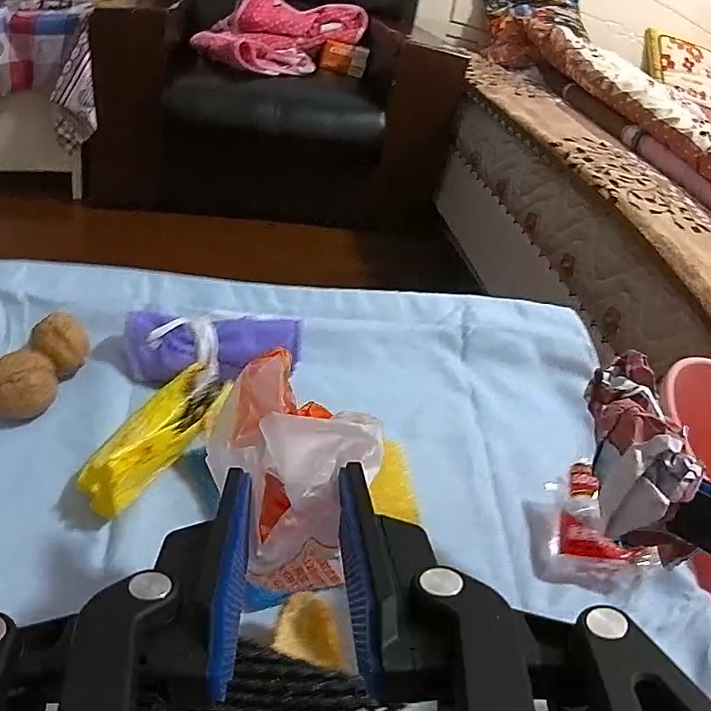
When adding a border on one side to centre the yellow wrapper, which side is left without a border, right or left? Right
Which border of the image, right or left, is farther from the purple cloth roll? Right
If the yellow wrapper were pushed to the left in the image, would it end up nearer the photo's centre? No
